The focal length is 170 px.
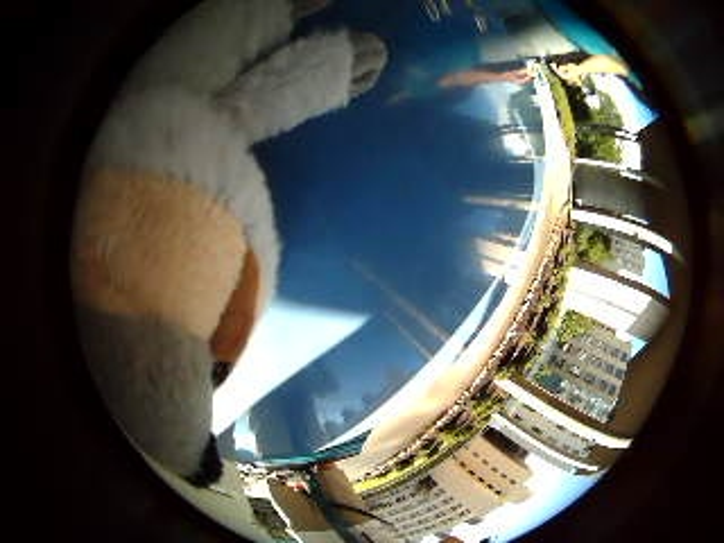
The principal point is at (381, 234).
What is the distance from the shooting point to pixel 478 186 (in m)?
0.094

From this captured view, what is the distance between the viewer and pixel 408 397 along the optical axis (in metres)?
0.122

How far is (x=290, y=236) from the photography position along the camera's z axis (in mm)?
53

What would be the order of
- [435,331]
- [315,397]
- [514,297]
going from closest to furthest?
[315,397]
[435,331]
[514,297]

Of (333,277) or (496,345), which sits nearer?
(333,277)

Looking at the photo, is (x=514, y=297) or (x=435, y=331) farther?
(x=514, y=297)

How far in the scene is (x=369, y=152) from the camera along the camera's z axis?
2.30 inches

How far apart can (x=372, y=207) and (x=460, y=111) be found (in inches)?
3.23

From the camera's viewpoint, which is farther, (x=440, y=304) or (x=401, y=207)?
(x=440, y=304)

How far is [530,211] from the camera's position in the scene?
160mm

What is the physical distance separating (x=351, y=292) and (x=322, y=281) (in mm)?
14

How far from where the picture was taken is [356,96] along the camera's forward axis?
4.9 centimetres

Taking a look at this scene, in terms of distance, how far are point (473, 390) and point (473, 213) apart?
4.737 m

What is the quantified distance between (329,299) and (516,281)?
3267 millimetres

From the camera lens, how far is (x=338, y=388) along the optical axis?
0.079 metres

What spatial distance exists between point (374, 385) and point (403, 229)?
0.325 ft

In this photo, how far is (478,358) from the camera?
2.253 meters

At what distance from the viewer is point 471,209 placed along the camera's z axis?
95 mm

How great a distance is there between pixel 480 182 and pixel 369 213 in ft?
0.268

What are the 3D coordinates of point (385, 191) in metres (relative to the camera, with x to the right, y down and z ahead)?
(0.003, -0.024, 0.065)

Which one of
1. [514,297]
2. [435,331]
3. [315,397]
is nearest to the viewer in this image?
[315,397]

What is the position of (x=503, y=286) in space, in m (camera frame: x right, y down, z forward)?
(0.135, 0.037, 0.154)

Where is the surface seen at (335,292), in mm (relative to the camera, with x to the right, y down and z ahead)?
(-16, 16, 66)
